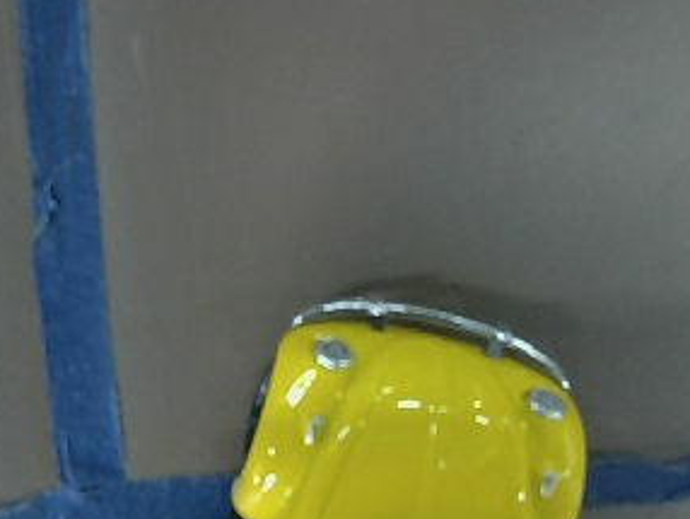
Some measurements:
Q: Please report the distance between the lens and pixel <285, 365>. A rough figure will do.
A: 156 millimeters
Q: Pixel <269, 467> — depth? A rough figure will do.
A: 153 millimeters
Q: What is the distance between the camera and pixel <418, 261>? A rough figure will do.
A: 176 millimeters
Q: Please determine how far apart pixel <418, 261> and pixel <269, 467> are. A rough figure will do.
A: 42 millimeters
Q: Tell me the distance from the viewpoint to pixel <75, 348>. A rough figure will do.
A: 171 millimeters
